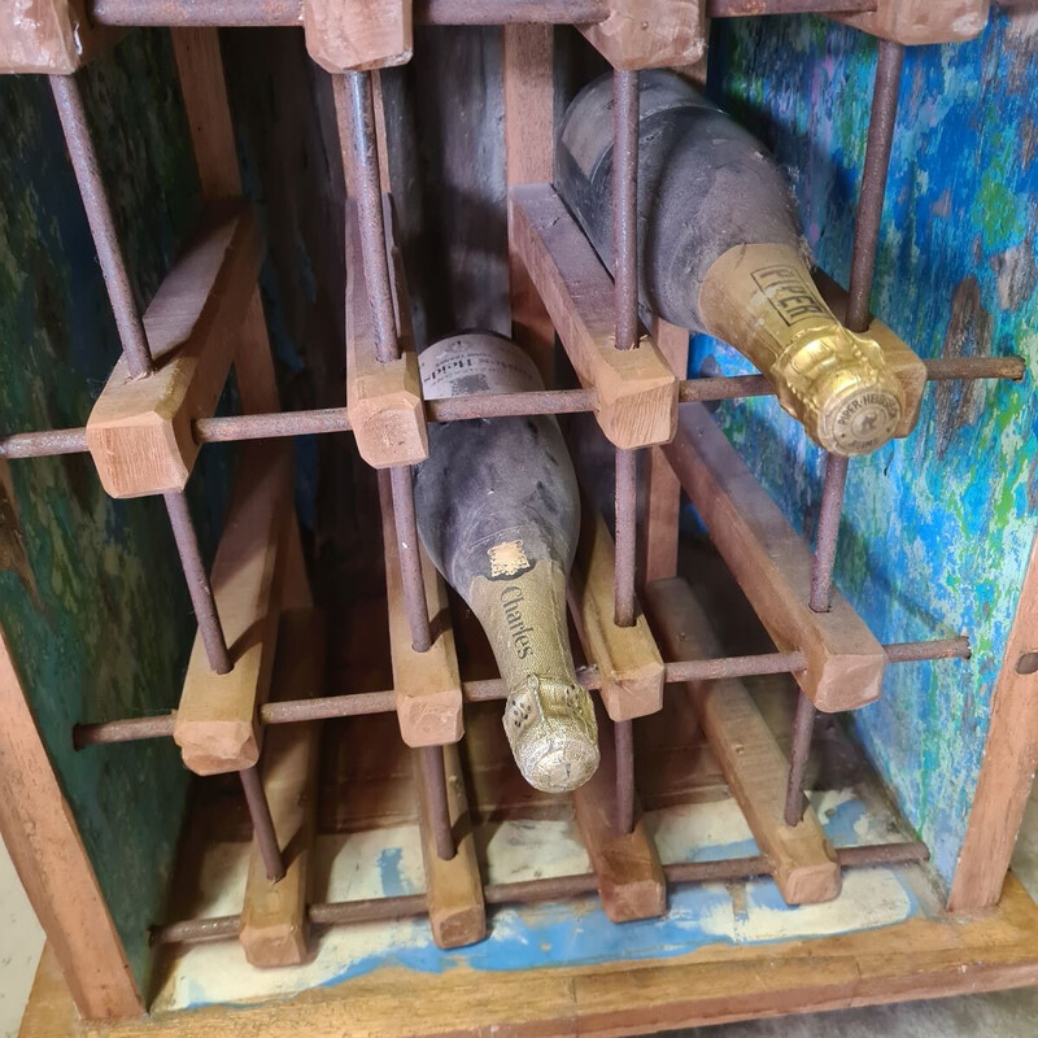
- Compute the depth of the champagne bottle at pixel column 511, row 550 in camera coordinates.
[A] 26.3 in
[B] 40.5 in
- A
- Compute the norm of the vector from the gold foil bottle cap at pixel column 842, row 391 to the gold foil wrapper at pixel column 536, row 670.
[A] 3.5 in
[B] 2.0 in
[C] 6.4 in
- C
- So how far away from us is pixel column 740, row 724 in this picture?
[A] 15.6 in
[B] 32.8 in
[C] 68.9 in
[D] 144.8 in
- B
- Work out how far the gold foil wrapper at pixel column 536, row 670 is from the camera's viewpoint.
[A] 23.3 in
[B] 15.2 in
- A
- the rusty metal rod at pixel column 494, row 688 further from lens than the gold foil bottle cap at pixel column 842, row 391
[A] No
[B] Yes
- B
